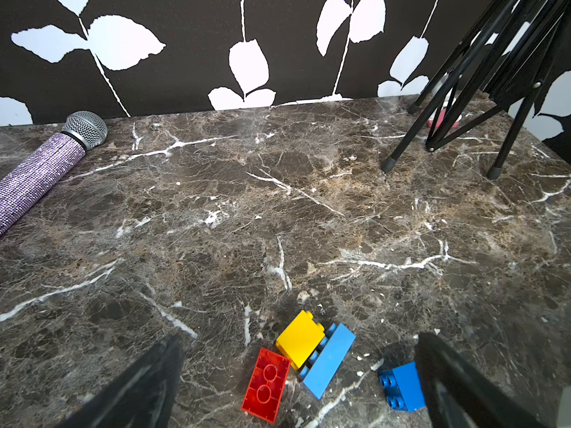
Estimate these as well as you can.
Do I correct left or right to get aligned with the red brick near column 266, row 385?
Left

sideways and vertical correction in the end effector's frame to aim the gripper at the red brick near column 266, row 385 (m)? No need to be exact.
0.03 m left; 0.15 m down

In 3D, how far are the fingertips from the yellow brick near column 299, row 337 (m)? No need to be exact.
Approximately 0.16 m

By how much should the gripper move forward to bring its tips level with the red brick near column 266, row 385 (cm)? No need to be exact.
Approximately 7 cm

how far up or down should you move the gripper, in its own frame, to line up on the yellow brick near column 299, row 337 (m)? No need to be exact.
0.13 m down

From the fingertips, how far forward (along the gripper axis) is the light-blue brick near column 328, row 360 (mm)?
Approximately 80 mm

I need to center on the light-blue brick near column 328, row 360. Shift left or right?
Right

